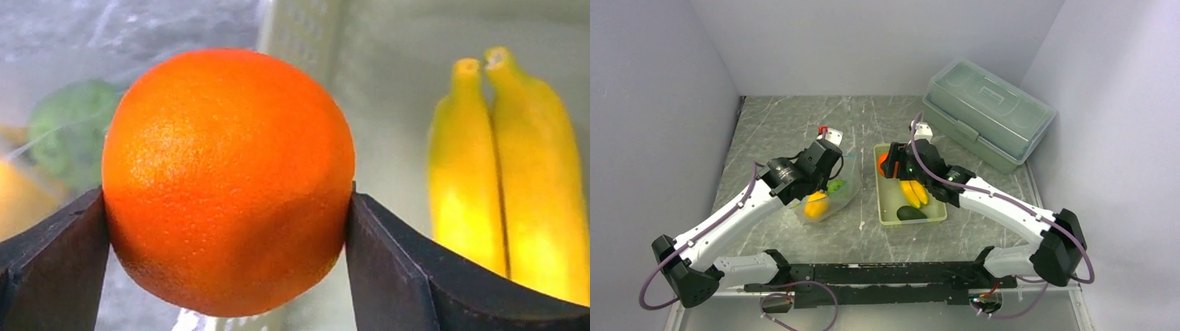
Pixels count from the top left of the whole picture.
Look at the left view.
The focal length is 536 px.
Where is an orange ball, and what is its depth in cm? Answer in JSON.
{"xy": [228, 179], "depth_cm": 12.2}
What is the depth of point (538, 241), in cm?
24.6
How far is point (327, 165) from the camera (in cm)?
13.0
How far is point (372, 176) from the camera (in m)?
0.315
